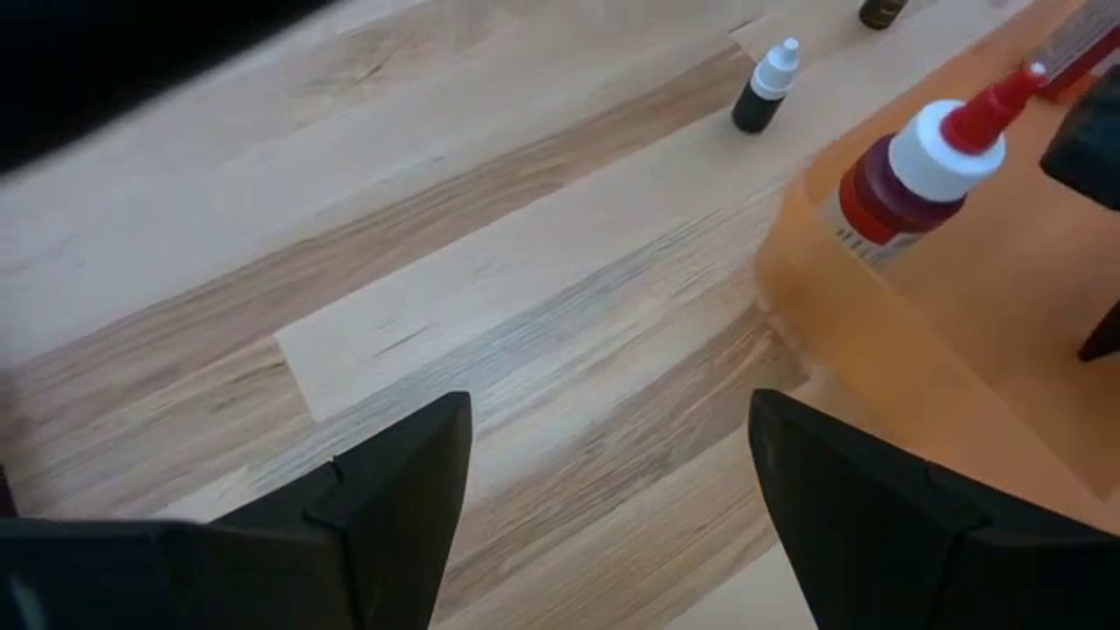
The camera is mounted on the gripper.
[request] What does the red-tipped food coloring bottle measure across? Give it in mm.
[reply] 28
